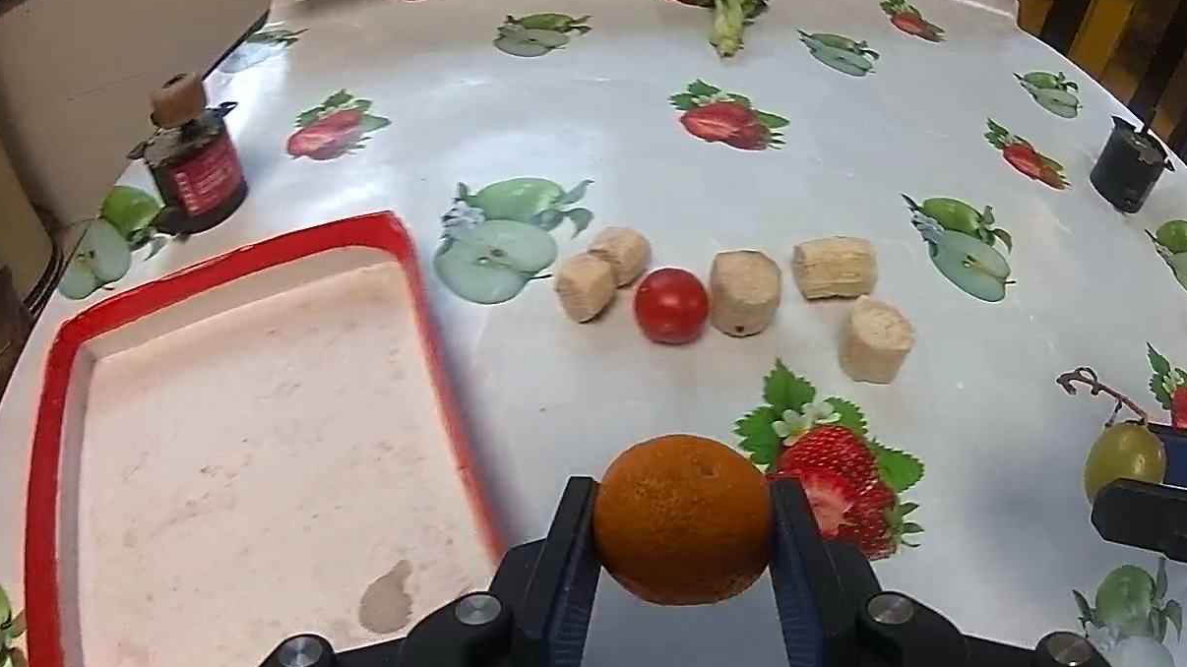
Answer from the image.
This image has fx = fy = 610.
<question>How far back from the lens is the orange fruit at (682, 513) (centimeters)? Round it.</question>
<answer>~11 centimeters</answer>
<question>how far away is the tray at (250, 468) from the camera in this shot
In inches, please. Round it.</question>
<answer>~8 inches</answer>
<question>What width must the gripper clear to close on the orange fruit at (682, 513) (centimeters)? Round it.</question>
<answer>~3 centimeters</answer>
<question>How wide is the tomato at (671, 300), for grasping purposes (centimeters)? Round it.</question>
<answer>~3 centimeters</answer>
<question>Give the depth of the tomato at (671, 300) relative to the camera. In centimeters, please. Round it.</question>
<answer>~25 centimeters</answer>
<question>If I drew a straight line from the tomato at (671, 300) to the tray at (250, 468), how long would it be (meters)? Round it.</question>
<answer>~0.19 meters</answer>
